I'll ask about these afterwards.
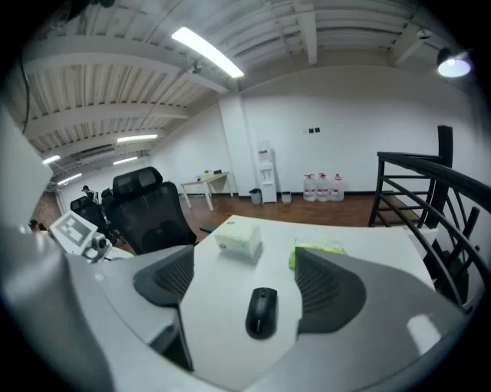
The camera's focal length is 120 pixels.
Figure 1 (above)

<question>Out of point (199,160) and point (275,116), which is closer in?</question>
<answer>point (275,116)</answer>
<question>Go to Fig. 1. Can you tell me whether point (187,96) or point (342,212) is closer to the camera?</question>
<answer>point (342,212)</answer>
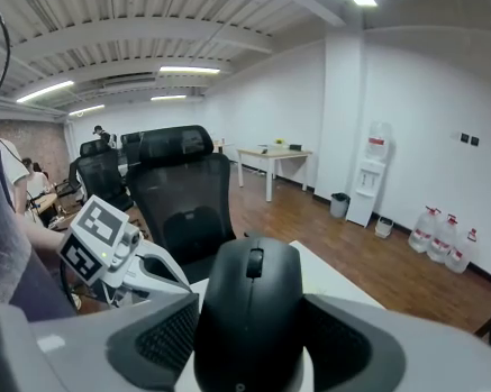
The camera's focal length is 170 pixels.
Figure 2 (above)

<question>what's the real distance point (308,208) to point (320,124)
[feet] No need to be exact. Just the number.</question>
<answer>4</answer>
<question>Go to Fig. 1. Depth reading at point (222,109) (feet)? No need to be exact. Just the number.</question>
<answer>7</answer>
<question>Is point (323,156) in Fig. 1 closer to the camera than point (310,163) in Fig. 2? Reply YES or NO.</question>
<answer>YES</answer>
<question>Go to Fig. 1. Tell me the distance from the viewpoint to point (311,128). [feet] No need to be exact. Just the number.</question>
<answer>6</answer>
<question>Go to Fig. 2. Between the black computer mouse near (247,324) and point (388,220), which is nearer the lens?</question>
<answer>black computer mouse near (247,324)</answer>
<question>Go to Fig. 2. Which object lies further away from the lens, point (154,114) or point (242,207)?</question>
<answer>point (154,114)</answer>
